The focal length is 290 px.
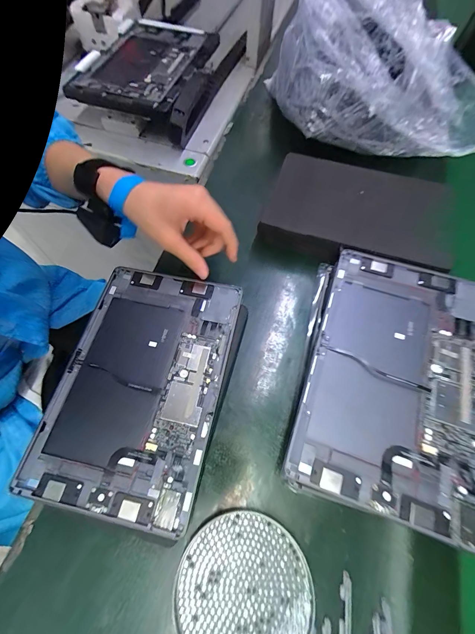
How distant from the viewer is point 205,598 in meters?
0.248

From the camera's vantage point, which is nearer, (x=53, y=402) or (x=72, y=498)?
(x=72, y=498)

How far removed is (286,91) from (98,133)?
369 millimetres

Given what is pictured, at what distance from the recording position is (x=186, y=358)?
1.058ft

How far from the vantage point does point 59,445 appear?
0.943ft

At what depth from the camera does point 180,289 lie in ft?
1.185

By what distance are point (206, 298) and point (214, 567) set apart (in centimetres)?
26.3

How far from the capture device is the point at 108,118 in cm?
56.7

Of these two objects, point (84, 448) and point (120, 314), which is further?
point (120, 314)

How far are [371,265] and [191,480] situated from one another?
30.1 cm

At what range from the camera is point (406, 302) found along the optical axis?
0.323 meters

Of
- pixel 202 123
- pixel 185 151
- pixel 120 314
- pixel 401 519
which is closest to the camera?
pixel 401 519

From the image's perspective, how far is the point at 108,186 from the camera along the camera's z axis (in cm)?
34.2

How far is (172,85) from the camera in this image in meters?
0.518

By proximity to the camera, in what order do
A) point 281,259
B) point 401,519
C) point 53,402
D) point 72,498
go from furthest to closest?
point 281,259
point 53,402
point 72,498
point 401,519

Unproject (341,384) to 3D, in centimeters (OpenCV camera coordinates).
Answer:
(10.2, 6.6, 28.7)

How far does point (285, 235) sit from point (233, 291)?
0.359 ft

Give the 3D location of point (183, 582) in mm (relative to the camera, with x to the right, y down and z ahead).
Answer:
(-47, 229, 253)

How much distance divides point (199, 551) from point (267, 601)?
6.8cm

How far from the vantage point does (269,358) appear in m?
0.350

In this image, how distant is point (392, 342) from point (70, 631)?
0.390 metres

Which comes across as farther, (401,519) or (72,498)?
(72,498)

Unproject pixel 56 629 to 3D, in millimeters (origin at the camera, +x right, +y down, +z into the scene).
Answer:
(-153, 264, 247)
